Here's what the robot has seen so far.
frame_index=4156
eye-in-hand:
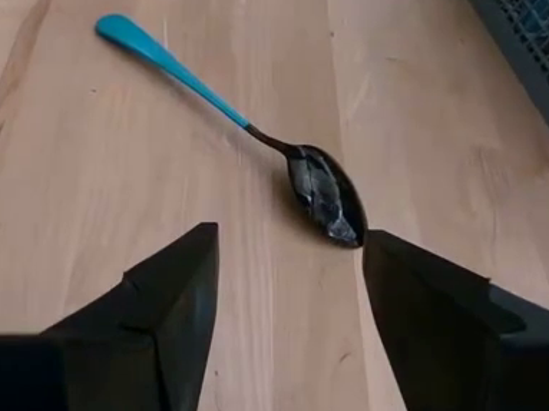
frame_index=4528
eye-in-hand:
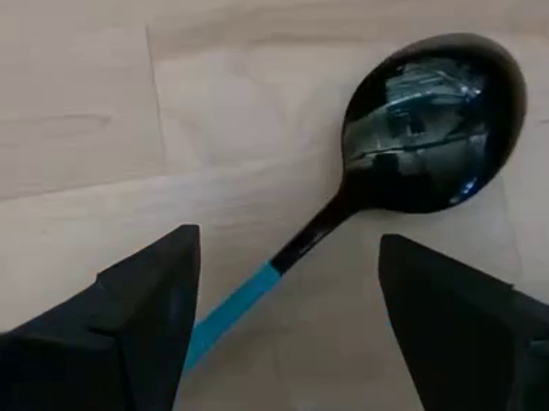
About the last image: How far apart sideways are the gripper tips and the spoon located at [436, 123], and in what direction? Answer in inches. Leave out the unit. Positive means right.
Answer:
1.4
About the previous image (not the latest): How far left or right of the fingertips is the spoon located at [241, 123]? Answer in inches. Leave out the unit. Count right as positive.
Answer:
-0.6
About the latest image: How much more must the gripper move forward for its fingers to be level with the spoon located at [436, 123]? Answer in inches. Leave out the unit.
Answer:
0.7
